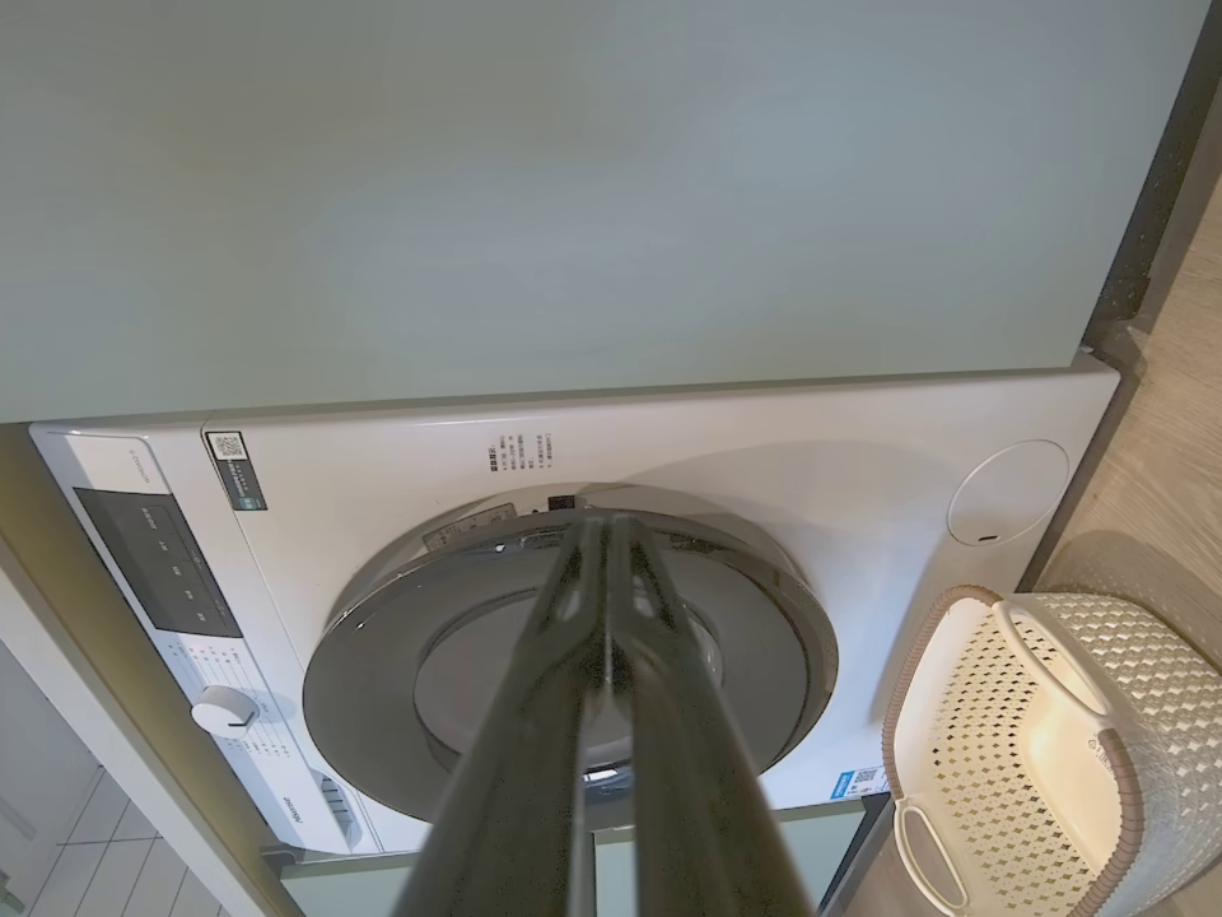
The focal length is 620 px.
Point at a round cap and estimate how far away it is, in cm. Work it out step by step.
Position in the image: (1008, 493)
Endpoints: (947, 529), (1068, 458)
Span in the image = sqrt((1068 - 947)^2 + (529 - 458)^2) = 140 px
Actual span ≈ 11.3 cm
Distance = focal length * actual span / span in the image = 620 * 11.3 / 140 = 50.0 cm
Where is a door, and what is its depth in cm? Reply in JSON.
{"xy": [376, 661], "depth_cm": 50.6}
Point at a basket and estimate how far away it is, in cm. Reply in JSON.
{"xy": [1190, 739], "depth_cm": 36.8}
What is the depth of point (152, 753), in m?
0.54
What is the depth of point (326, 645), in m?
0.46
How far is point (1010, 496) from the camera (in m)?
0.52
